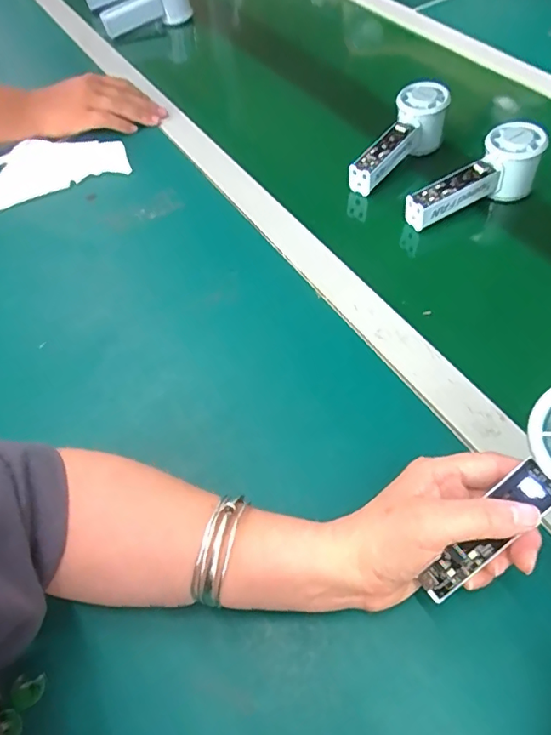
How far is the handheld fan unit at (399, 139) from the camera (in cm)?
59.3
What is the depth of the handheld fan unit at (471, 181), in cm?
53.8
